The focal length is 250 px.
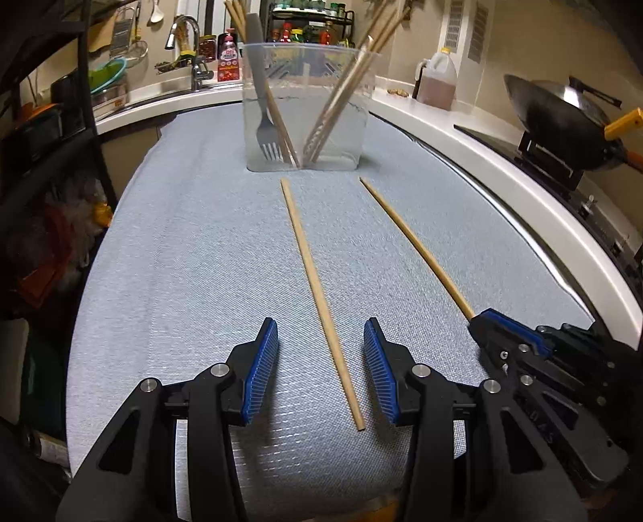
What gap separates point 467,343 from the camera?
0.140 metres

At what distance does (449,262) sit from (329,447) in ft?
0.564

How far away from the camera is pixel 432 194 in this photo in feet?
0.910

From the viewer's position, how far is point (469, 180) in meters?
0.322

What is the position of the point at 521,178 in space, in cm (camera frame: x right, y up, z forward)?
(29.1, 12.0, 25.7)

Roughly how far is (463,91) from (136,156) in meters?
1.221

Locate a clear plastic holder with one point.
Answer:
(308, 109)

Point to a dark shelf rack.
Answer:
(48, 158)

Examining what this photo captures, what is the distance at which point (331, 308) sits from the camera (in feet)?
0.502

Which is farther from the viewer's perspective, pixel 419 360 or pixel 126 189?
pixel 126 189

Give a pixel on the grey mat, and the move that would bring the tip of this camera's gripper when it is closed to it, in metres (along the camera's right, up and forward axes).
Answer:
(181, 261), offset (-0.107, 0.034, 0.037)

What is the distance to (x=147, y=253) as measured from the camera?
0.553 ft

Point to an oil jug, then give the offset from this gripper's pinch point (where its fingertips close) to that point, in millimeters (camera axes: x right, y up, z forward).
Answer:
(436, 84), offset (400, 648, 498)

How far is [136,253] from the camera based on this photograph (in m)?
0.167

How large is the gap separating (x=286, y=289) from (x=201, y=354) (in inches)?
2.73

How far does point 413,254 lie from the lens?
197 mm

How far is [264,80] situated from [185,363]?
10.34 inches

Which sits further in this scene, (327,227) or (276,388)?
(327,227)

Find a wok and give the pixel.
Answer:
[563, 117]

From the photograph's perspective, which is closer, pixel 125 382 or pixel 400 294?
pixel 125 382

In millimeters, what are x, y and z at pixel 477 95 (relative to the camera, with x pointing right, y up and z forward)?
(653, 695, 708)

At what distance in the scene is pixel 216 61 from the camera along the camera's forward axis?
2.669ft
